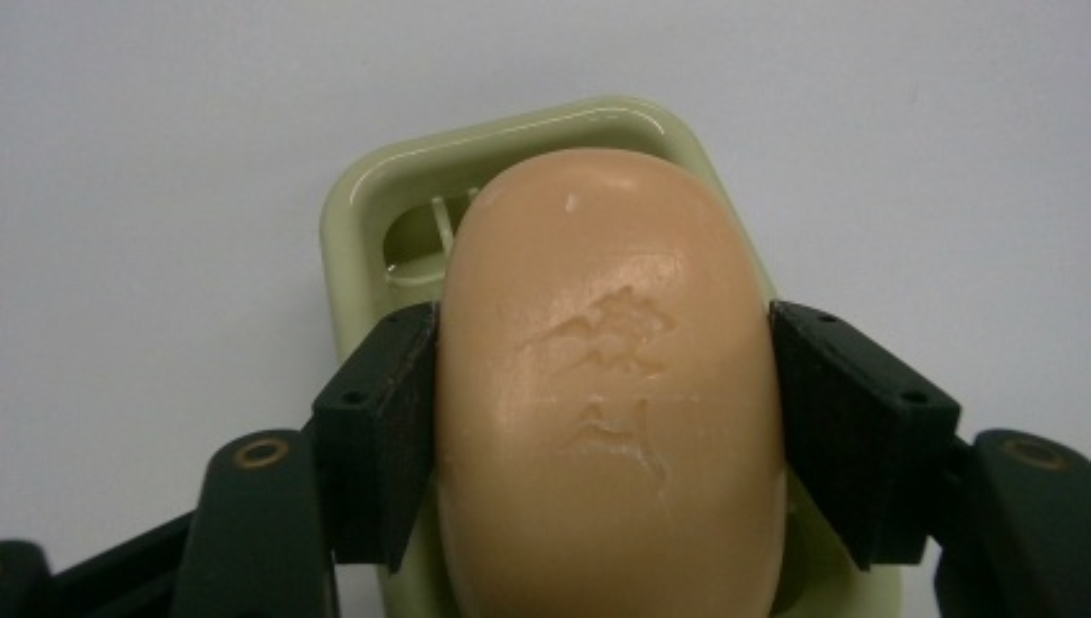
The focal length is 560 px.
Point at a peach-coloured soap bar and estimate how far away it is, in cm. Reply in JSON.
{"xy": [611, 457], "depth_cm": 7.5}
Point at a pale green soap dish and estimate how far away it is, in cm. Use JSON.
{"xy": [402, 191], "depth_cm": 12.4}
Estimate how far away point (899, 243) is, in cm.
15.0
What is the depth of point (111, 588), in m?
0.059
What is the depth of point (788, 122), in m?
0.165
